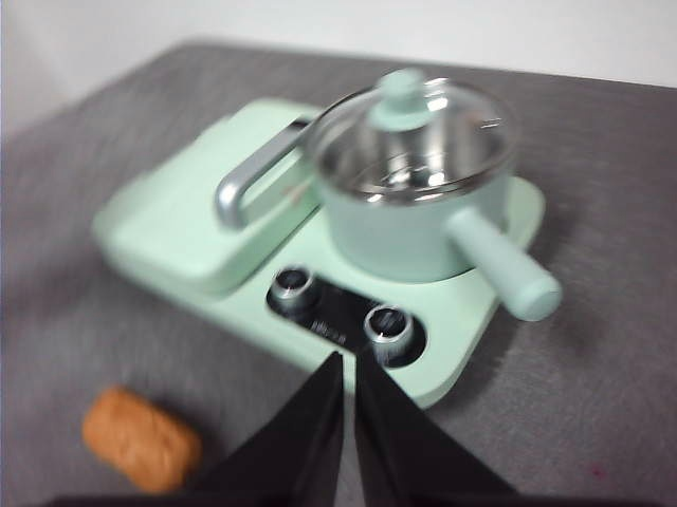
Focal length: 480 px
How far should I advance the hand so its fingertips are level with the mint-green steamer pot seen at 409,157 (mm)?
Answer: 257 millimeters
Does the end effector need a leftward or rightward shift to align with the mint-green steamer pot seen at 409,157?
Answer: right
